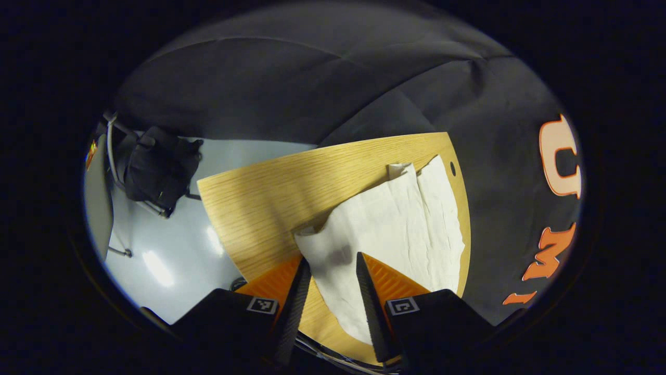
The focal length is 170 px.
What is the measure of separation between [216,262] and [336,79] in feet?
3.188

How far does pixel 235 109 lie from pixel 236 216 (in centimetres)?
55.7

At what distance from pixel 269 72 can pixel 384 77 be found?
0.355 m

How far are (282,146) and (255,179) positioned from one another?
2.555ft

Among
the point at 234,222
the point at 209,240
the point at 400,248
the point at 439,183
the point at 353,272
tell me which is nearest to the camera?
the point at 234,222

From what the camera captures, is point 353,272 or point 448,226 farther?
point 448,226

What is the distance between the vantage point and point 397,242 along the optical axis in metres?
0.228

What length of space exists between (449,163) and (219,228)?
613 millimetres

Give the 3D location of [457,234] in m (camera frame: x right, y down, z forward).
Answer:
(0.398, 0.160, 0.401)

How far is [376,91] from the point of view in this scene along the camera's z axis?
47.9 centimetres

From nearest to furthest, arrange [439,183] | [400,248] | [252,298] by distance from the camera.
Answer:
[252,298]
[400,248]
[439,183]

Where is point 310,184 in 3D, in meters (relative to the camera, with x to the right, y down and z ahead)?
(-0.021, -0.006, 0.170)

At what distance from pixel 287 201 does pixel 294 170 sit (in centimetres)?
3.7

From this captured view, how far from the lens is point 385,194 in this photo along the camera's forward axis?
0.721 ft

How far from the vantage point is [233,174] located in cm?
12.8

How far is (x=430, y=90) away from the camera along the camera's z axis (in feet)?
1.361

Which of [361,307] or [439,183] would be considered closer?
[361,307]

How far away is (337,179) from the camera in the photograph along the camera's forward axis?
190 millimetres

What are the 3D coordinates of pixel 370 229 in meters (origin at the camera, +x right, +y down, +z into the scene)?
(0.048, 0.055, 0.197)

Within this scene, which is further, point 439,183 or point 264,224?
point 439,183

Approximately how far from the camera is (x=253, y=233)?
13.0 centimetres

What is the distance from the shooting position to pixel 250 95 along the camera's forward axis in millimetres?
410

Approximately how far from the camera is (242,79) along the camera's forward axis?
325 millimetres
